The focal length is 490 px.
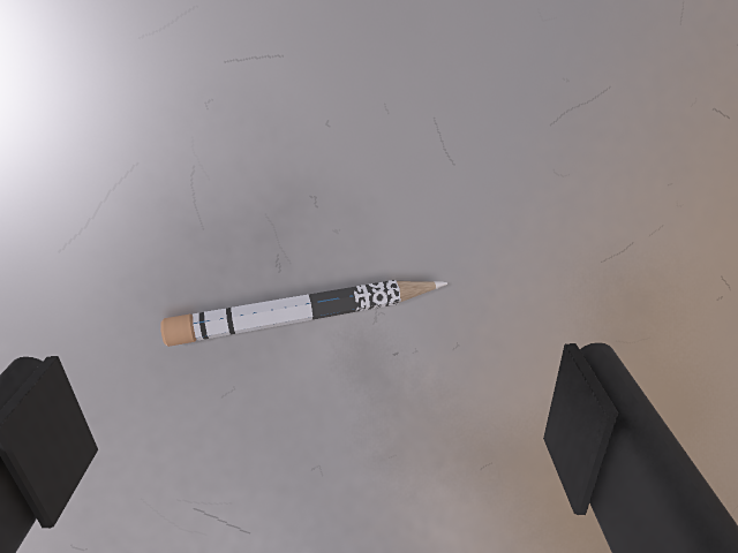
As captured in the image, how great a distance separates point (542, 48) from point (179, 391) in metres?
0.202

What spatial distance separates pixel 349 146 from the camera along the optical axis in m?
0.190

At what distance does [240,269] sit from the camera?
7.43 inches

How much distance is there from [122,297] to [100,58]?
0.270ft

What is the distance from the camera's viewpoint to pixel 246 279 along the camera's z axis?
0.190 meters

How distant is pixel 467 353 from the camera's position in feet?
0.729

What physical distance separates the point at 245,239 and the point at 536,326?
0.138 metres

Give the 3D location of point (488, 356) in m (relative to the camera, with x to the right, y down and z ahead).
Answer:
(0.055, 0.037, 0.225)

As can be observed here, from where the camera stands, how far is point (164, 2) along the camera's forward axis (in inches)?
6.50

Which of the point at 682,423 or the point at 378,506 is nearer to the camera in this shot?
the point at 378,506

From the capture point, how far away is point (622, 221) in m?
0.230

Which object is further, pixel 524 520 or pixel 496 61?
pixel 524 520

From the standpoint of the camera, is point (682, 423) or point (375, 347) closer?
point (375, 347)

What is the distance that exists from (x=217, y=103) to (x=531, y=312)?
0.524 ft

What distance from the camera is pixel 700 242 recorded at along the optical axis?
244 mm

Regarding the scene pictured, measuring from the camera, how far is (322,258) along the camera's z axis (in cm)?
19.6

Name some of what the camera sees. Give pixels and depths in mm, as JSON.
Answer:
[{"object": "pencil", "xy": [290, 310], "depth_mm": 187}]

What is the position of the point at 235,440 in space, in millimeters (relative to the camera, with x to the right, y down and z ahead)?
(-55, 68, 202)
